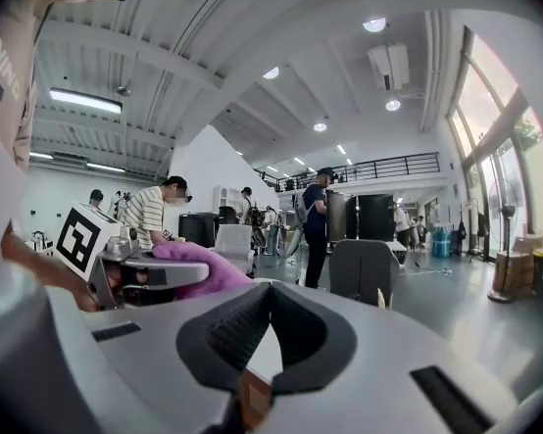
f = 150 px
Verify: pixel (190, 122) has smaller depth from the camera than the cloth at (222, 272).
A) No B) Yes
A

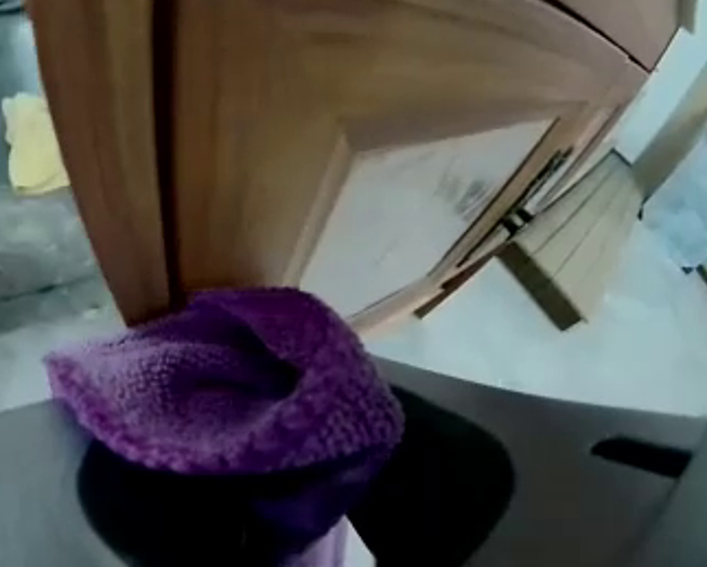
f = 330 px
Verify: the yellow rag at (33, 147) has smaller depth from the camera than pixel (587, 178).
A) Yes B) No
A

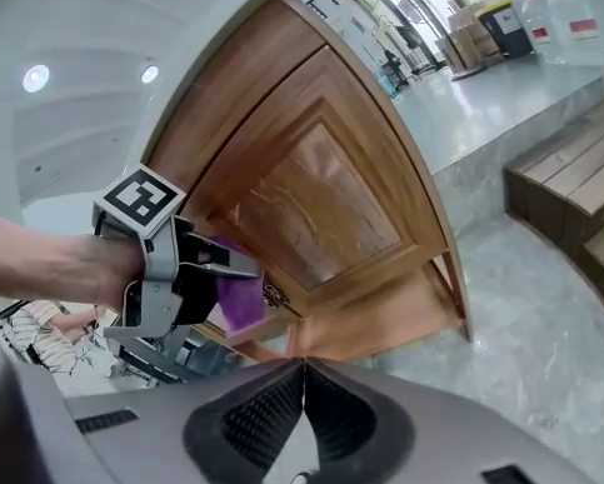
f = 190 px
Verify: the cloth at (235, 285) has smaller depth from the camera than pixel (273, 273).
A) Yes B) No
A

